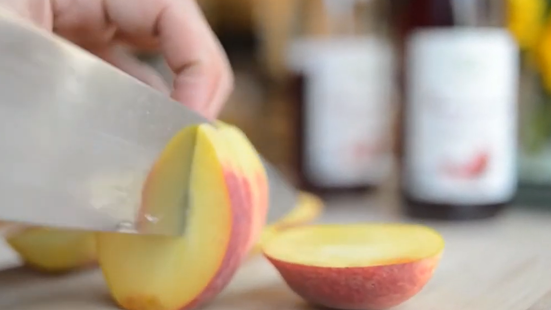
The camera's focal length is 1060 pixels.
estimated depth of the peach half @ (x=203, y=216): 435 mm.
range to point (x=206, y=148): 432 mm.
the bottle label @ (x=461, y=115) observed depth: 582 mm.
